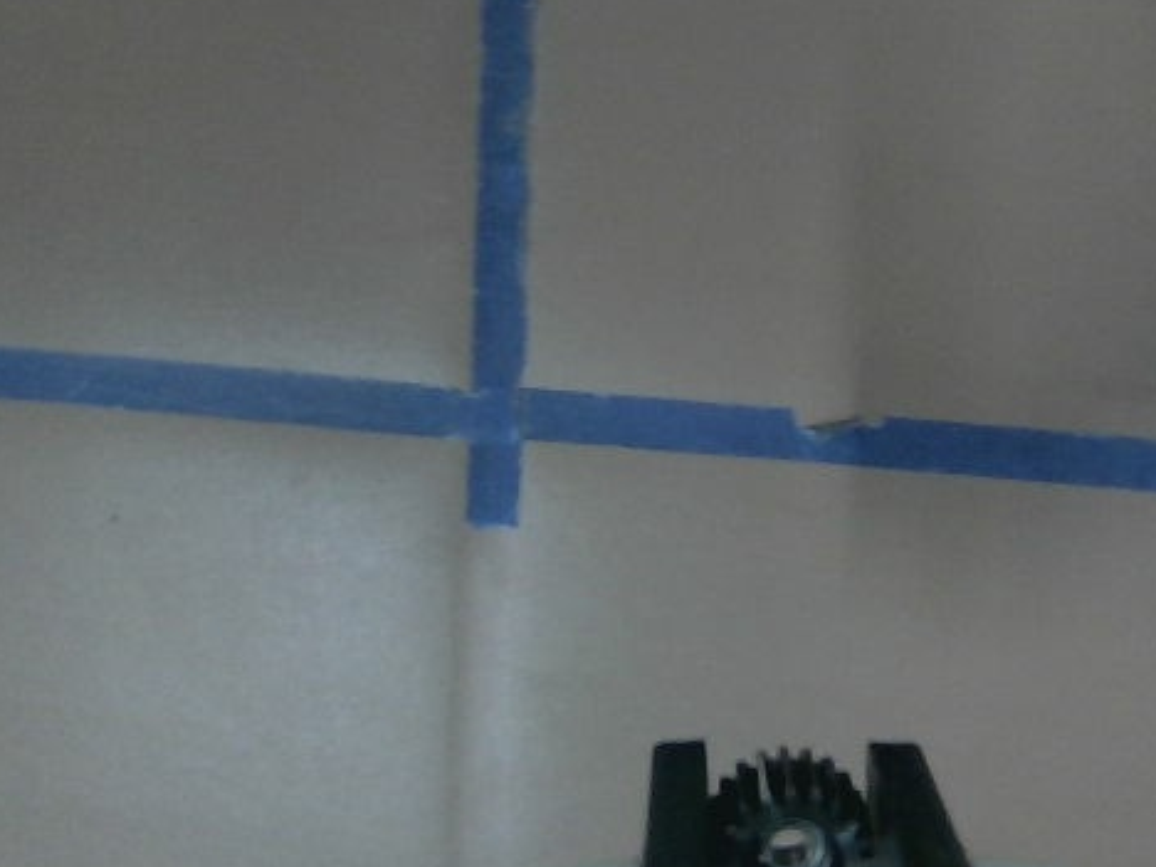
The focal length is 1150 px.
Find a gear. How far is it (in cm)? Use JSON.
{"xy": [791, 826], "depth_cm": 13.9}
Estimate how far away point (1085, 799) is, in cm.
22.6
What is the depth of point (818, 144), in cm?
20.0
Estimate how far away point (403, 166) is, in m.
0.203
